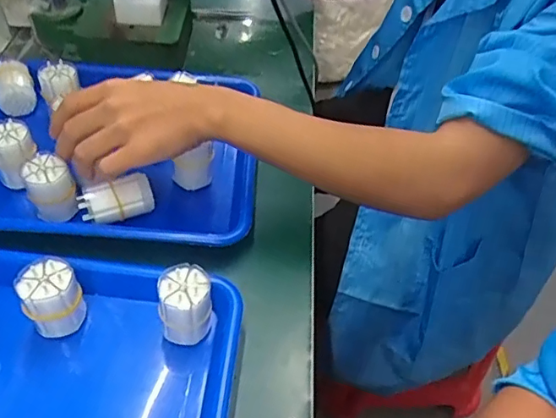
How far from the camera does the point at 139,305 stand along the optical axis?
0.44 metres

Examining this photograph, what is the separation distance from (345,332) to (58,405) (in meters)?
0.47

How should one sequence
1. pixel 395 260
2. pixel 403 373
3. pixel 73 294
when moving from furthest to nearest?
pixel 403 373, pixel 395 260, pixel 73 294

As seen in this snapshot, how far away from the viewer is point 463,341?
2.677ft

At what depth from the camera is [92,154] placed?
439 millimetres

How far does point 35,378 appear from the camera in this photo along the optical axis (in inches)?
16.16

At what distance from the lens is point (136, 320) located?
432mm

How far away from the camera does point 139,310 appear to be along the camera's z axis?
1.427 feet

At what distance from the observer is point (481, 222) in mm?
651

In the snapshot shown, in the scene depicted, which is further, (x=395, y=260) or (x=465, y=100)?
(x=395, y=260)

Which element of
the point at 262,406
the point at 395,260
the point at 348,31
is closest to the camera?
the point at 262,406

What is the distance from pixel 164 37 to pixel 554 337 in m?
0.53

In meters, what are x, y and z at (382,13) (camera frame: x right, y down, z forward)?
(0.364, -0.679, 1.840)

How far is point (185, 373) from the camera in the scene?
409 mm

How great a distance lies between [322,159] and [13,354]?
0.967 feet

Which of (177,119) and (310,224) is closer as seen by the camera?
(177,119)

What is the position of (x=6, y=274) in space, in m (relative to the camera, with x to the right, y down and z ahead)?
(-0.227, 0.055, 0.441)

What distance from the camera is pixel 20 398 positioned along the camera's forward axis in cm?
40.2

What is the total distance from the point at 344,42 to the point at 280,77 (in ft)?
4.26

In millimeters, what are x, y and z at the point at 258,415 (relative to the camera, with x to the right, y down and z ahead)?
(-19, 198, 506)

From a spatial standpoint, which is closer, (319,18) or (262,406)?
(262,406)

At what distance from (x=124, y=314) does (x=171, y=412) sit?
0.299ft

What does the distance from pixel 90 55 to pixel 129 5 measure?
80 millimetres
